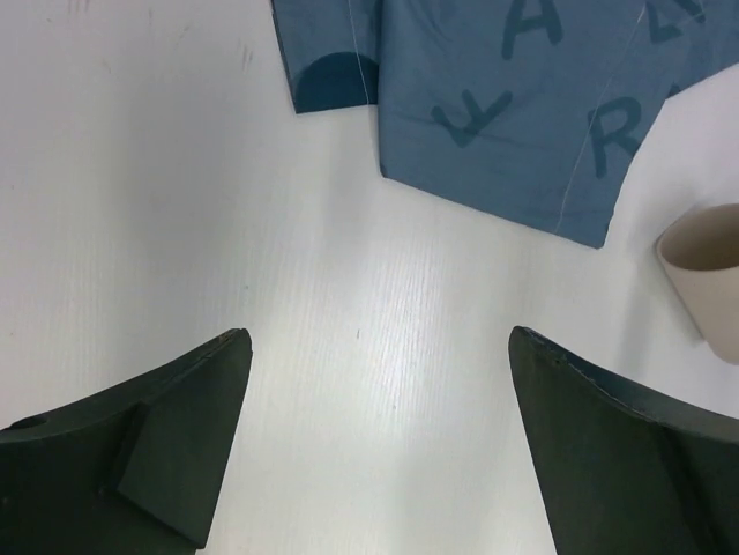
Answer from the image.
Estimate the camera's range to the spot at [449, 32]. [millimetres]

309 millimetres

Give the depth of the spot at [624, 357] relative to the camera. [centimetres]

40.3 centimetres

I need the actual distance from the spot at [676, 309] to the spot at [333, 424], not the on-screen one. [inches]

12.9 inches

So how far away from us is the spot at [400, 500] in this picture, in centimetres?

36.2 centimetres

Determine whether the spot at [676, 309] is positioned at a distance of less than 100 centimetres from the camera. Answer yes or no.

Yes

